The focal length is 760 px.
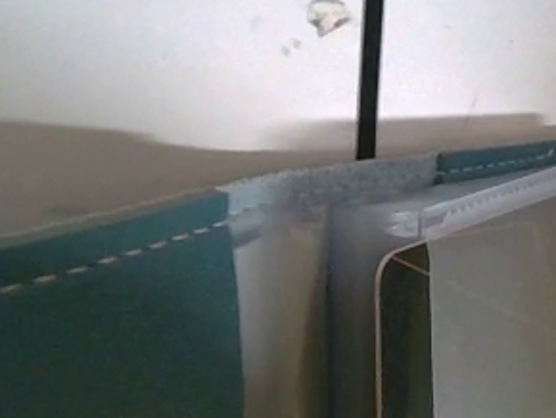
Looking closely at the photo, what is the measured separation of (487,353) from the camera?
11.2cm

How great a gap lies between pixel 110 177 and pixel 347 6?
38 millimetres

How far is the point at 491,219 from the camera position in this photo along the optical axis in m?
0.106

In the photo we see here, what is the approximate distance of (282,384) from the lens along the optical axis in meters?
0.090

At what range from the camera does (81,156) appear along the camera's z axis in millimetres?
75

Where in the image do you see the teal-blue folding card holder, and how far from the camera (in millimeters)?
[2,409], 62 millimeters

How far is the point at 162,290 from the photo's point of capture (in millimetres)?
73

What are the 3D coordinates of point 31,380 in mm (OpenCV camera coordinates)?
(-20, 14, 64)

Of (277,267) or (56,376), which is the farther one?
(277,267)

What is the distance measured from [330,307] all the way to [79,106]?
3.9cm

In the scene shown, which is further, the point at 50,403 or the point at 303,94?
the point at 303,94

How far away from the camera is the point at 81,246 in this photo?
0.067 meters

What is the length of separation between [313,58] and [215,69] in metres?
0.014

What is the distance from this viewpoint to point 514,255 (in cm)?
11.3

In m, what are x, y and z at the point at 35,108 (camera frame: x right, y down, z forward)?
(-0.021, -0.009, 0.072)

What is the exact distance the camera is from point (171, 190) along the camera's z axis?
0.082 m

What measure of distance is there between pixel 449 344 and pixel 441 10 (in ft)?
0.155
